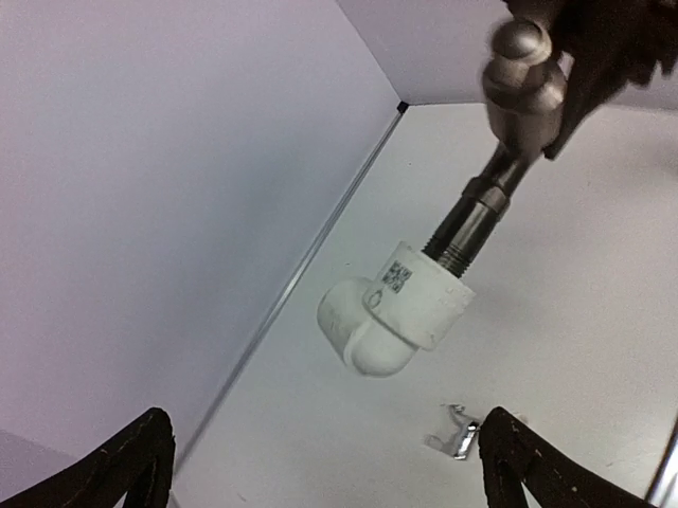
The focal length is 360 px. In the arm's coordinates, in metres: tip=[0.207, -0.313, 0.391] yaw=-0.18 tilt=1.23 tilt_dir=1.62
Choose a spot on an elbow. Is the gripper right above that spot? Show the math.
Elbow: pixel (394, 315)
Going straight down, the gripper lands at: (506, 472)
Gap right in the image ≈ 0.017 m, ignoring height (the point only appears left of the landing spot because of the viewpoint)
Gap up in the image ≈ 0.040 m
Image right, in the arm's axes = (cos(yaw), sin(yaw)) = (cos(-0.18), sin(-0.18)) = (0.984, -0.179)
Image up, in the arm's axes = (-sin(yaw), cos(yaw)) = (0.179, 0.984)
Move = gap right × image right + gap up × image up = 0.017 × (0.984, -0.179) + 0.040 × (0.179, 0.984) = (0.024, 0.036) m
Goal = tip + move = (0.207, -0.313) + (0.024, 0.036) = (0.231, -0.277) m
Distance to move = √(0.024² + 0.036²) = 0.043 m
Lined up (within 0.02 m)? 0.043 ≥ 0.02, so no
